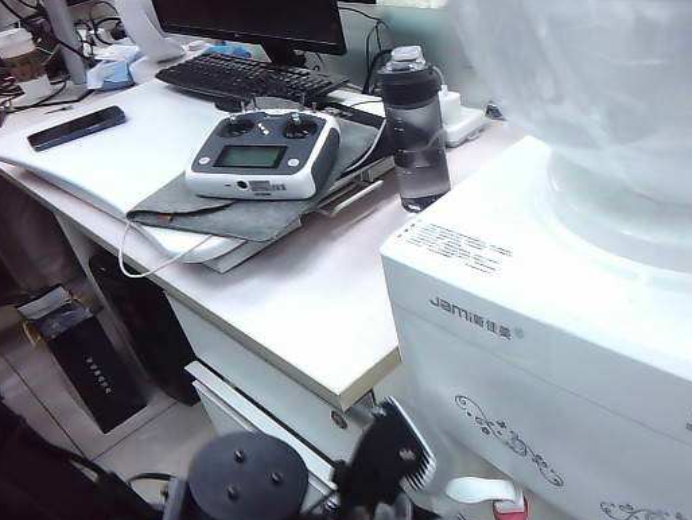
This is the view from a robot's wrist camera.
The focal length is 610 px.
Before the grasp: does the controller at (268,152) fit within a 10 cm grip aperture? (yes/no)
No.
